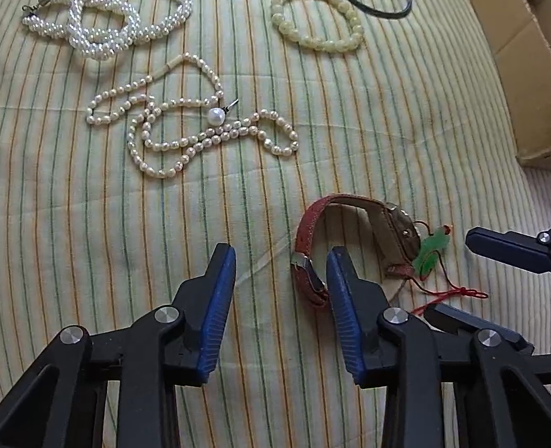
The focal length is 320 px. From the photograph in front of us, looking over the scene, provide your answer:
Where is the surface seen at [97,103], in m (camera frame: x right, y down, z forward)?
(-0.089, -0.056, 0.134)

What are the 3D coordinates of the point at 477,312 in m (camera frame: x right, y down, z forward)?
(0.127, 0.062, 0.172)

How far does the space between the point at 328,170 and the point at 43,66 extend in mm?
167

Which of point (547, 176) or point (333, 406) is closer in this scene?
point (333, 406)

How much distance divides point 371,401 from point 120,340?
0.438ft

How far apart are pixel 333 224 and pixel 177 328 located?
0.10 meters

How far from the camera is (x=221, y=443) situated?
0.431 ft

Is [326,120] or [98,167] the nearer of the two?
[98,167]

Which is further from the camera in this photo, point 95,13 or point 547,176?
point 547,176

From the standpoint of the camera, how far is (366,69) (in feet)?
0.56

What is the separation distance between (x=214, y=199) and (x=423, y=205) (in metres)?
0.11

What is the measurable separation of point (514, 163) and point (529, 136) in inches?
0.99

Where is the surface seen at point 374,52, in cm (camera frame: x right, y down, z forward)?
(6.3, -10.6, 17.5)

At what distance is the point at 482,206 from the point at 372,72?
0.11 m

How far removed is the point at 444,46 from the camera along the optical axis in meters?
0.19

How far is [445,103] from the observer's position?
18.3 centimetres

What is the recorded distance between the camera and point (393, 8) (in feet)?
0.61

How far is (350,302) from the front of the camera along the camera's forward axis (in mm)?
90

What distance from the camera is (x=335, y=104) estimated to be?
0.530 ft

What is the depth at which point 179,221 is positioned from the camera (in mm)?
139

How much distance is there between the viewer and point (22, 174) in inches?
4.76
